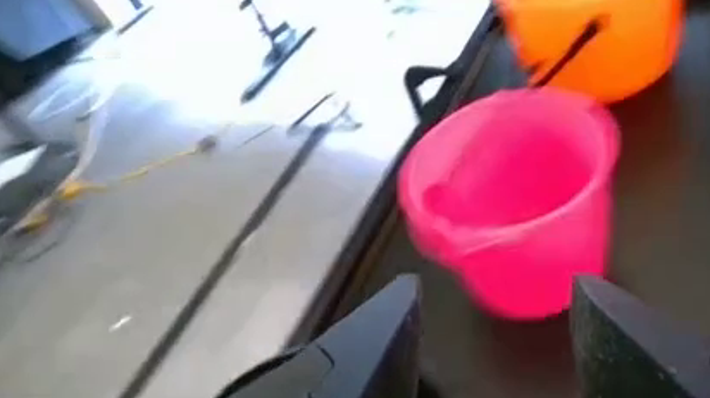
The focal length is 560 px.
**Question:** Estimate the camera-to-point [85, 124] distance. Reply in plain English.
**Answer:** The depth is 3.64 meters.

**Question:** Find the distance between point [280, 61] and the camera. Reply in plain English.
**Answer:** It's 3.17 meters away.

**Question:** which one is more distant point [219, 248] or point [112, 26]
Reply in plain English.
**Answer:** Point [112, 26], it's more distant.

